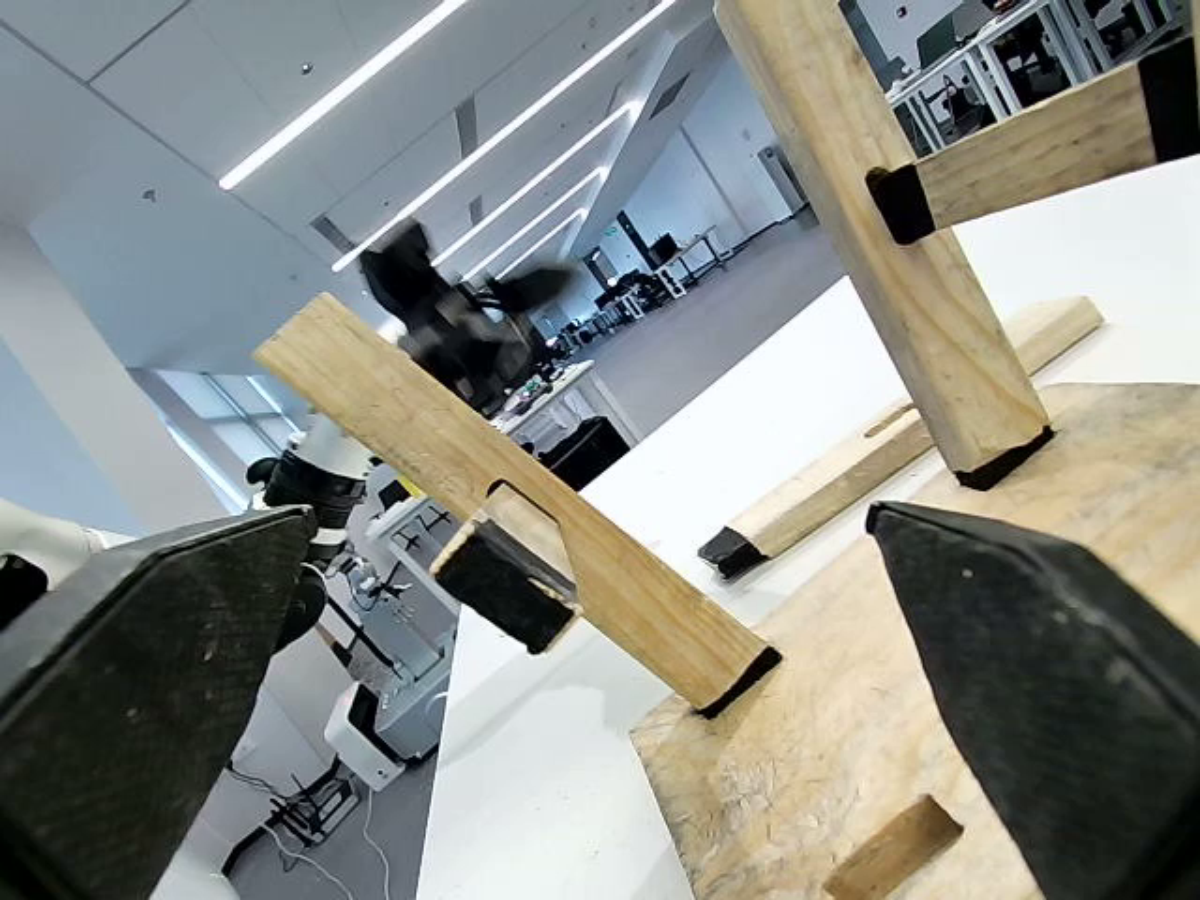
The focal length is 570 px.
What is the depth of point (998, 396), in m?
0.22
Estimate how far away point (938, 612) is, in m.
0.08
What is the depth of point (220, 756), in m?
0.07
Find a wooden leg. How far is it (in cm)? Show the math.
Position in the image: (327, 355)
Endpoints: (287, 323), (746, 685)
Apparent size = sqrt((746 - 287)^2 + (685 - 323)^2) = 585 px
Real size ≈ 23.1 cm
Distance from the camera = focal length * real size / apparent size = 570 * 23.1 / 585 = 22.5 cm
